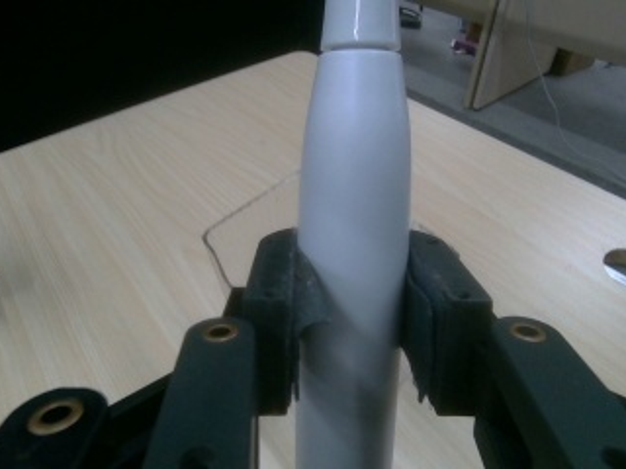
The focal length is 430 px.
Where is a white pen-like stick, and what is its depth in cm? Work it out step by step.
Position in the image: (353, 225)
Opposite edges: (300, 232), (407, 236)
Size in pixels = √((407 − 300)² + (236 − 232)²) = 107 px
Physical size ≈ 2.2 cm
Depth = focal length × physical size ÷ size in pixels = 430 × 2.2 ÷ 107 = 8.8 cm
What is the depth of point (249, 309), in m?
0.072
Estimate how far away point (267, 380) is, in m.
0.073
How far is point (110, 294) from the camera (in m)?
0.343
